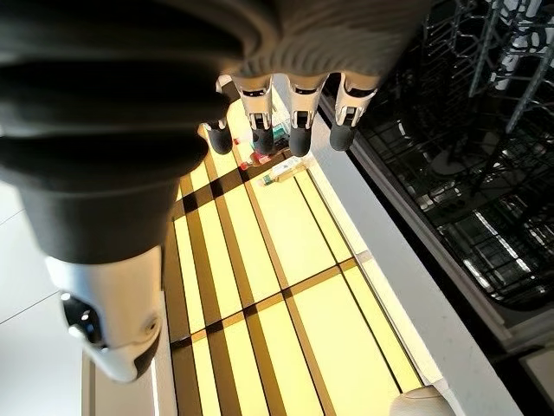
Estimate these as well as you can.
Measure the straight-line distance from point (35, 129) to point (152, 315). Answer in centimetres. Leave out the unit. 5.1
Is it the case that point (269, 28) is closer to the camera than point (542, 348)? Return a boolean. True
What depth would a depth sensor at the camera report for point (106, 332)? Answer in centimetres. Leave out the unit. 7.0
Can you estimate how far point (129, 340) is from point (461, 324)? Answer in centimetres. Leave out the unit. 23.7
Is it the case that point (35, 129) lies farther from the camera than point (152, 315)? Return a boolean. False
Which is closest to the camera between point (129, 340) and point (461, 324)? point (129, 340)
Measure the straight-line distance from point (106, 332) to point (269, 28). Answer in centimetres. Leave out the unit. 8.3
